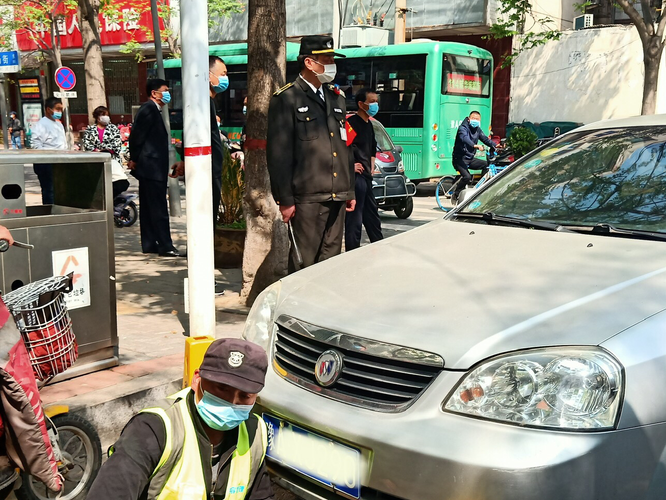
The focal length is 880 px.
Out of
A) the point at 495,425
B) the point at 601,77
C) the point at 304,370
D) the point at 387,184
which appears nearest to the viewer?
the point at 495,425

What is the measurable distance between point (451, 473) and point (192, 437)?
76 centimetres

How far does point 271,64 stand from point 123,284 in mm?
2573

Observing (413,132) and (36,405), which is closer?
(36,405)

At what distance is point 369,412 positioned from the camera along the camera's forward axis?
2.76 meters

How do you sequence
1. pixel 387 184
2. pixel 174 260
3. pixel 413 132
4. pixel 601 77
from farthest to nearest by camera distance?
1. pixel 601 77
2. pixel 413 132
3. pixel 387 184
4. pixel 174 260

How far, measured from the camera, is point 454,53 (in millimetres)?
19860

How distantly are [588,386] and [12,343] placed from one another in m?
2.03

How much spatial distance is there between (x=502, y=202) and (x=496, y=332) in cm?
153

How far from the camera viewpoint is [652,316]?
2.68 m

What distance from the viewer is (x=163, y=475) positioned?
2502 millimetres

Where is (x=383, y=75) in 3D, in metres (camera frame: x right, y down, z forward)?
(1.15, -3.93, 20.20)

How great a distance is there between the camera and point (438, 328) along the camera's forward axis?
110 inches

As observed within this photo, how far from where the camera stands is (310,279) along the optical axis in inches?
140

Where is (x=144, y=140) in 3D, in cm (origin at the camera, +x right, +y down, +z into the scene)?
(-201, -116, 970)

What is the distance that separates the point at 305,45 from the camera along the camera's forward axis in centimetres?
621

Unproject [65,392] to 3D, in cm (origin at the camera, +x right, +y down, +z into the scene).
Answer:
(-138, 74, 460)

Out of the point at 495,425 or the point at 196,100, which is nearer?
the point at 495,425

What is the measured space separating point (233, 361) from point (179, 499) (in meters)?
0.46

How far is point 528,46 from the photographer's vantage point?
26.5 metres

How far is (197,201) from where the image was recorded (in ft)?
16.4

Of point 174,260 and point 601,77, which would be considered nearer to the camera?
point 174,260

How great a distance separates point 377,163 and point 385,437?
38.4 ft
